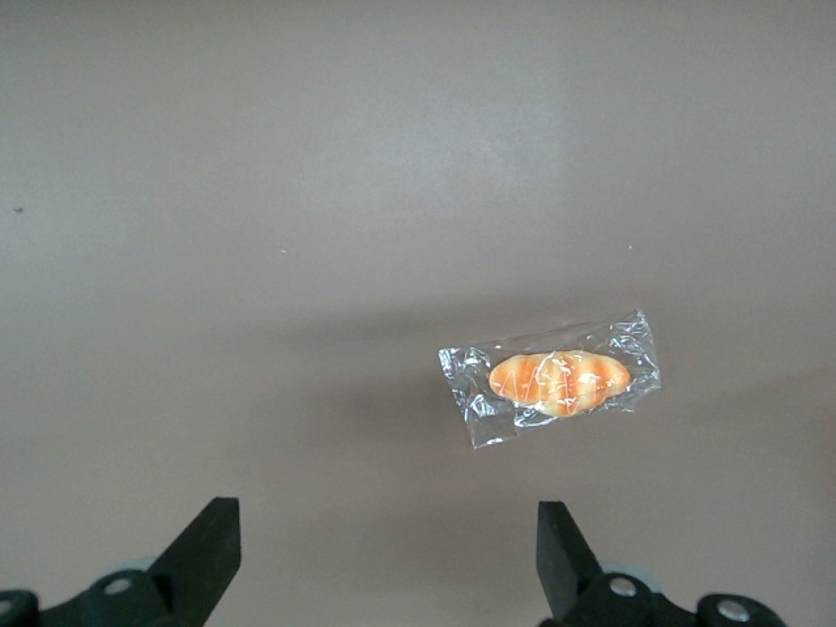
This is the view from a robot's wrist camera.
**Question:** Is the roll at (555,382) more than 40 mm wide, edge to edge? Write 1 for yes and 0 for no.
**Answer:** 1

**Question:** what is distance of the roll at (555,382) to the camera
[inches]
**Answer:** 18.6 in

